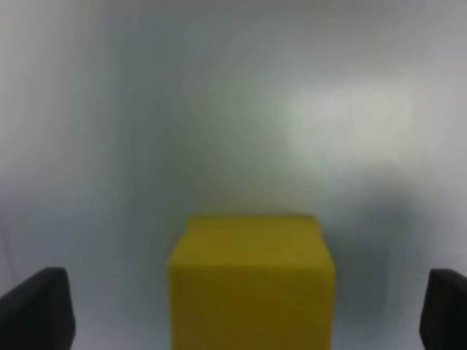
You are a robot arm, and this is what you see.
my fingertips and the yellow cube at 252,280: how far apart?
I'd put it at 9 millimeters.
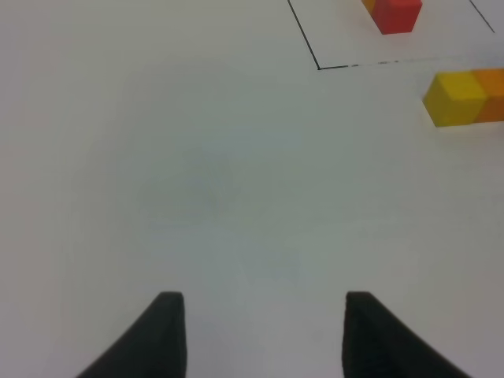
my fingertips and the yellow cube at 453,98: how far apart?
I'd put it at 419 millimeters.
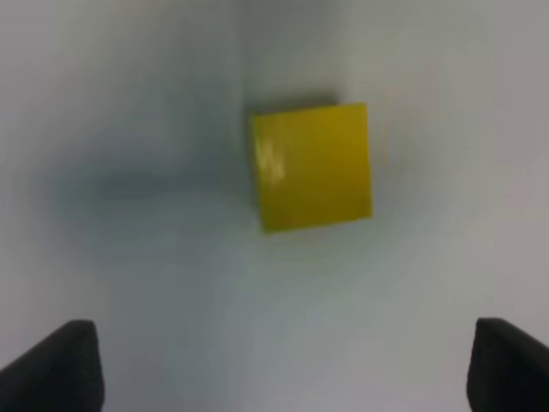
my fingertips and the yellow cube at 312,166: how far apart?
I'd put it at 71 millimeters.
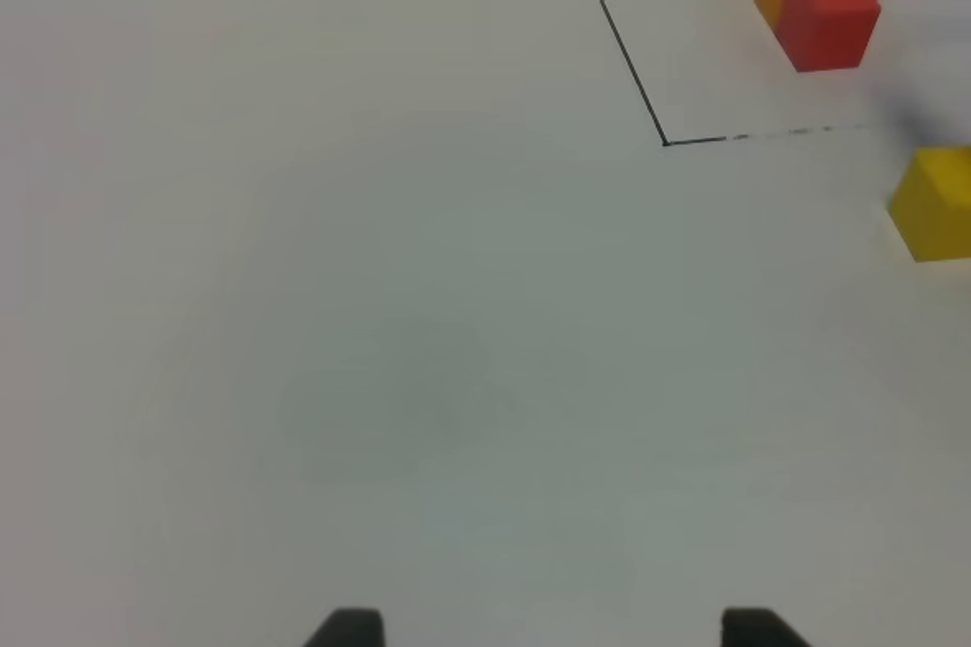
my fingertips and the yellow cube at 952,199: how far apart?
I'd put it at 420 millimeters.
